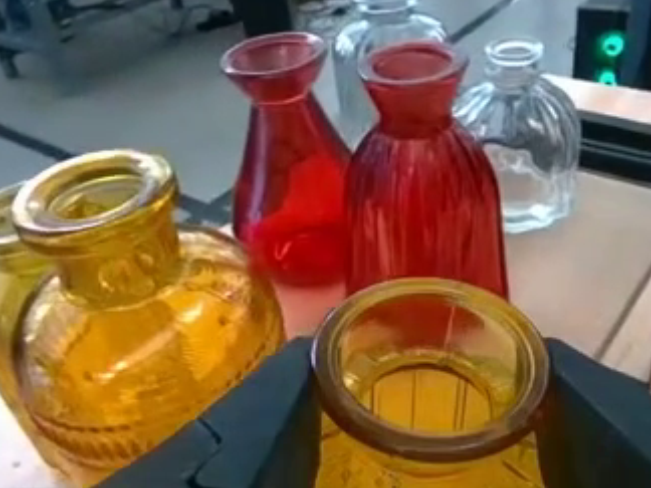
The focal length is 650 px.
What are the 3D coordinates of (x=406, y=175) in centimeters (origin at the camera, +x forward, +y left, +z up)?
(22.0, -2.8, 2.3)

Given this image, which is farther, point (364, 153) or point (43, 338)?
point (364, 153)

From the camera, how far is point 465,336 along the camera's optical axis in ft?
0.358

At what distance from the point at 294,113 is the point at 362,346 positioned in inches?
6.66

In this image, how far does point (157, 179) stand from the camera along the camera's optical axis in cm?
14.2

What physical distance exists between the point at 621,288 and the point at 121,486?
25.4 cm

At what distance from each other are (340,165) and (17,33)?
12.269 ft

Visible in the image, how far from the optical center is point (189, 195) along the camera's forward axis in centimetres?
243.7

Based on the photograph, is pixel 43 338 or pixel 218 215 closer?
pixel 43 338

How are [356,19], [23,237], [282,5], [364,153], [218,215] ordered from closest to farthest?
1. [23,237]
2. [364,153]
3. [356,19]
4. [218,215]
5. [282,5]

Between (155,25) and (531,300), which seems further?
(155,25)

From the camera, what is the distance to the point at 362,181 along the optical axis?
0.234 meters

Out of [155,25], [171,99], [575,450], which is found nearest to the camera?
[575,450]

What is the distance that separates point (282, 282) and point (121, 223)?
6.31 inches

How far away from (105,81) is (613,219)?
139.62 inches

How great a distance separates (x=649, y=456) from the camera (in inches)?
2.58

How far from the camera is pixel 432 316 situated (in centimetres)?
11.1

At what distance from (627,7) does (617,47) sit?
116 mm

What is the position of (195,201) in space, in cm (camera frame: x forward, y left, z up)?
(240.2, 46.3, 15.1)

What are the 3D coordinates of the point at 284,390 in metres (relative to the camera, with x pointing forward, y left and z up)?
(0.084, 0.005, -0.019)

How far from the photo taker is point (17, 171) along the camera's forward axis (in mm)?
2815

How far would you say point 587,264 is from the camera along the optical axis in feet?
0.934

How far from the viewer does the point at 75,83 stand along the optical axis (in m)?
3.532
